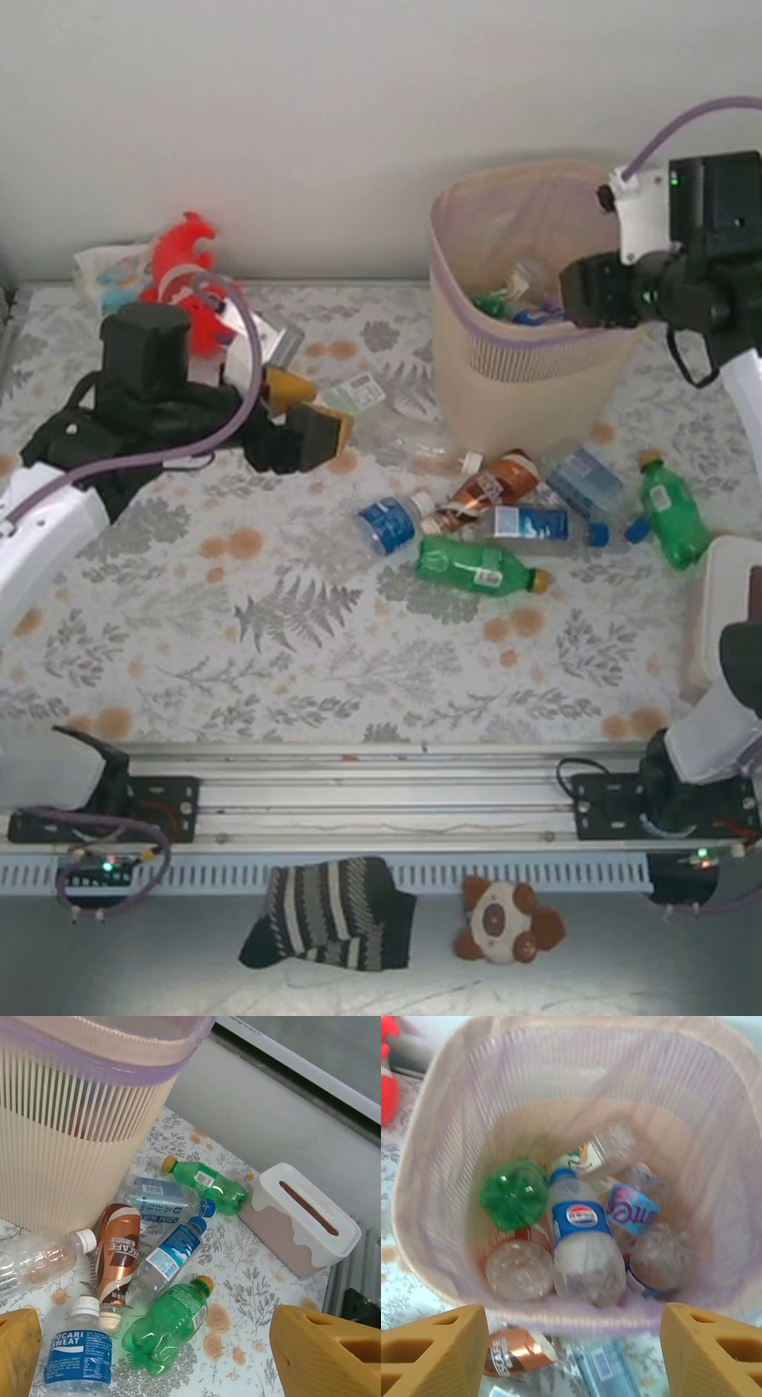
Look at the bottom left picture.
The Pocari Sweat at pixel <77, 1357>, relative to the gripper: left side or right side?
left
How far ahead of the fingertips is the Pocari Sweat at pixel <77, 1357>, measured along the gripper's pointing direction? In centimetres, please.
13.5
